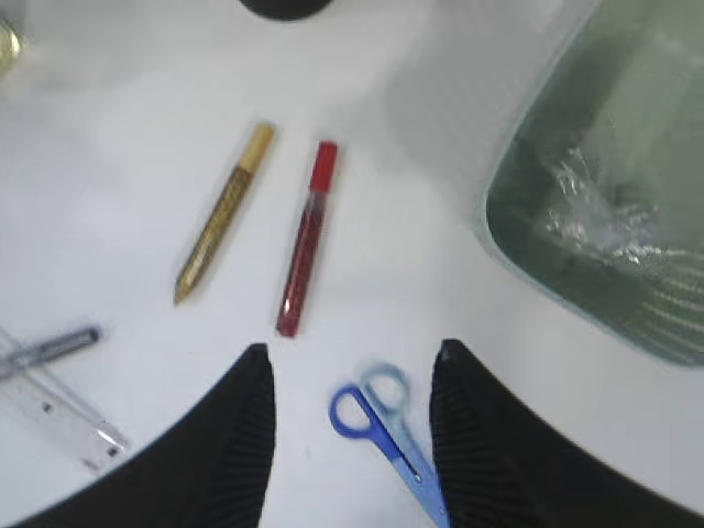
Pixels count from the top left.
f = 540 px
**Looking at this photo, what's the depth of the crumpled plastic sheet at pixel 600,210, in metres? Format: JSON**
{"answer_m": 0.302}

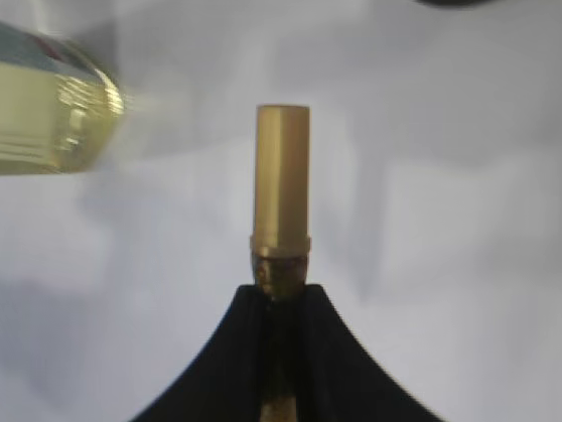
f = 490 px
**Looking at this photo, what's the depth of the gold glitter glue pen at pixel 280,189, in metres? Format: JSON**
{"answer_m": 0.100}

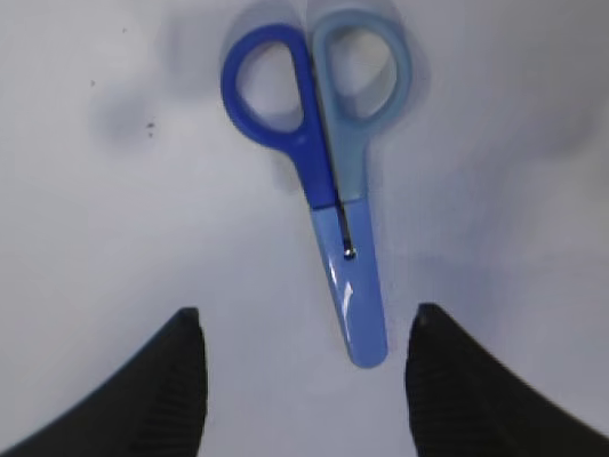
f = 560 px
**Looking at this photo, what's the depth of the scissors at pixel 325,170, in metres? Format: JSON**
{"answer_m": 0.165}

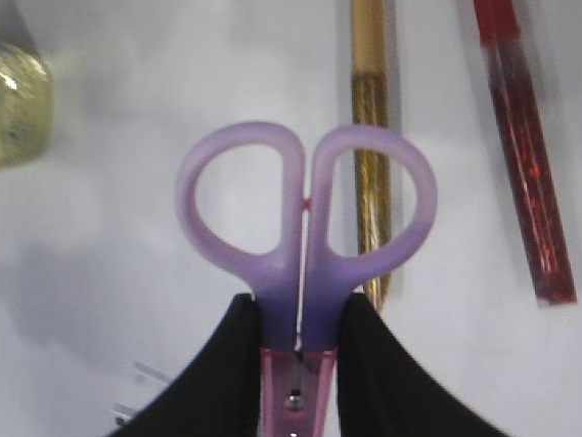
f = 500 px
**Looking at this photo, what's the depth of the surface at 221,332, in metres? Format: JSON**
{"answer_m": 0.099}

